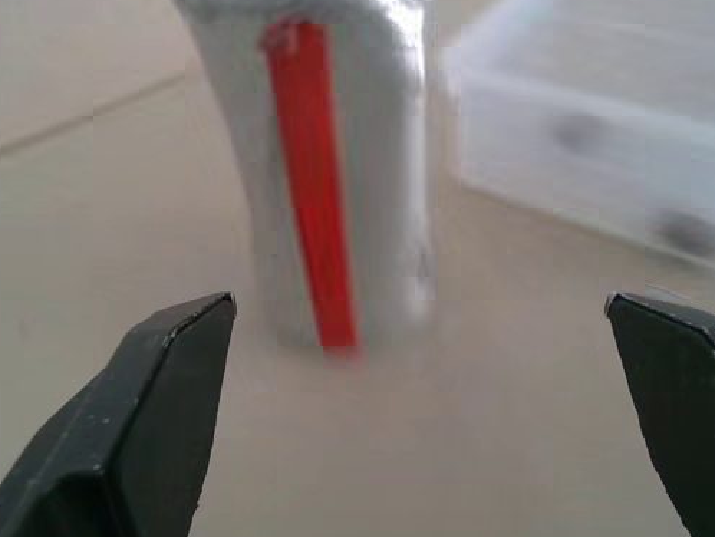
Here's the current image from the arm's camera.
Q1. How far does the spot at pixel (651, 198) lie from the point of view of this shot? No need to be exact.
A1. 18 centimetres

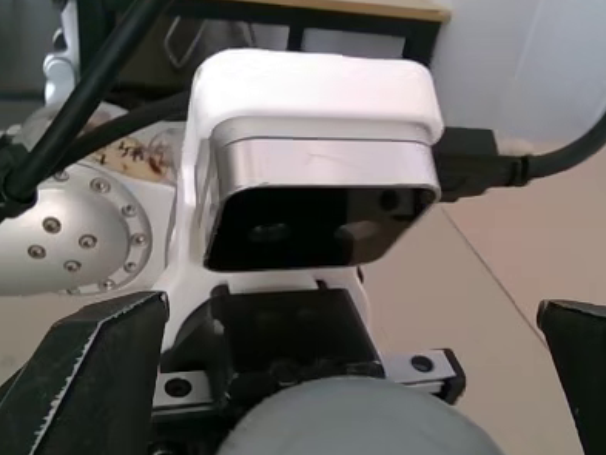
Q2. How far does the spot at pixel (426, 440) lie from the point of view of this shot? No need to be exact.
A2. 10 centimetres

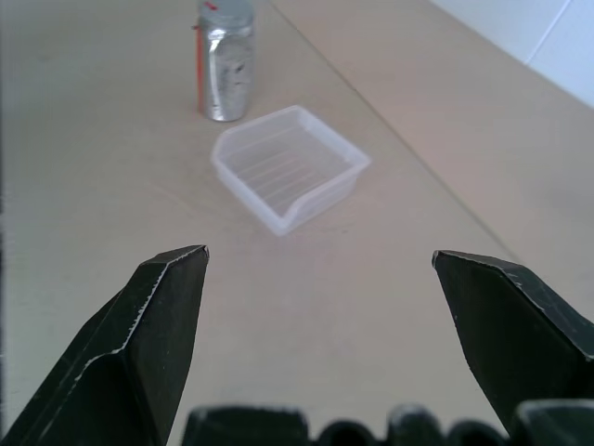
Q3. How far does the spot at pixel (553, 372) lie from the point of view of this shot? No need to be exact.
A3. 6 centimetres

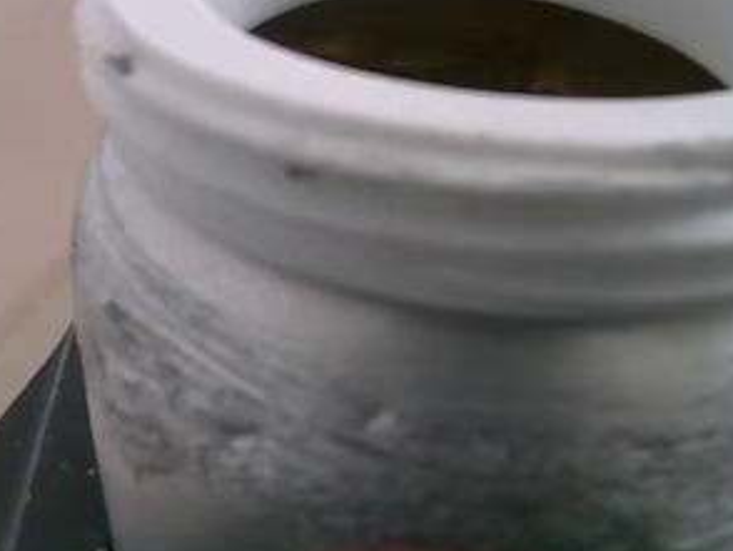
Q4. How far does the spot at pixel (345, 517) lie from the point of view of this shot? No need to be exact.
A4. 6 centimetres

